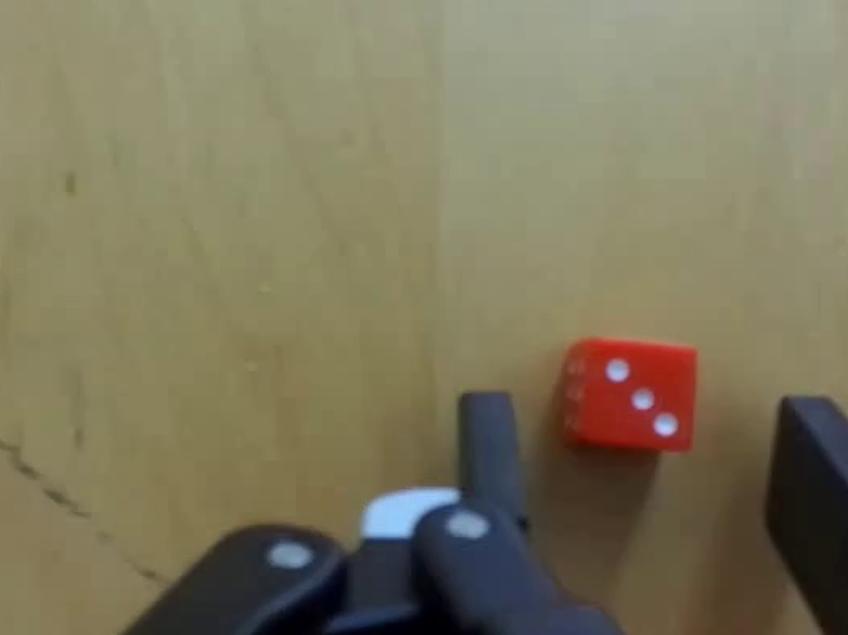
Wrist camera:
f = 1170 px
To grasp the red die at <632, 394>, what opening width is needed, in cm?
~1.9 centimeters.

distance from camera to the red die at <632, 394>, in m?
~0.164 meters.

